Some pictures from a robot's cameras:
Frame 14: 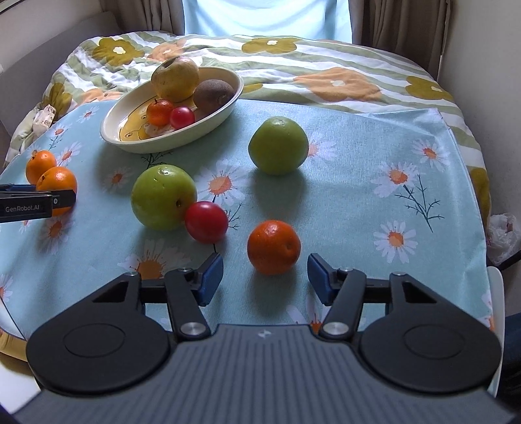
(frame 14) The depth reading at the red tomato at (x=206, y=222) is 17.1cm.
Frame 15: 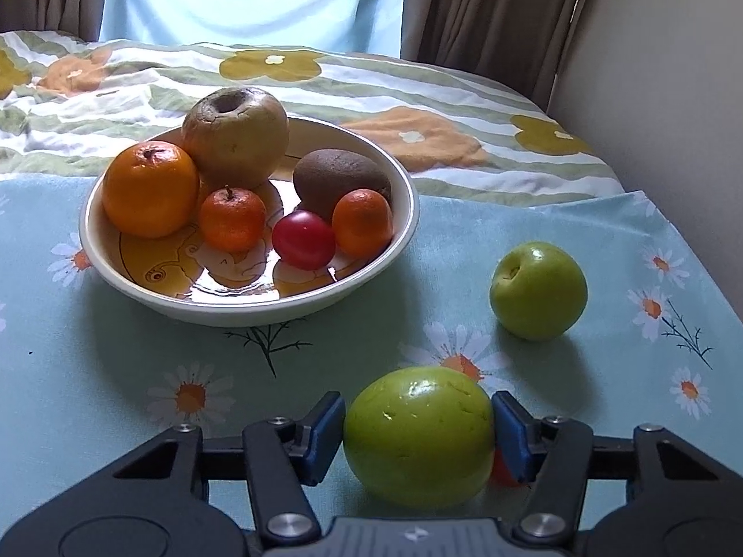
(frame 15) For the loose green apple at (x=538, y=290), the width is 5.3cm.
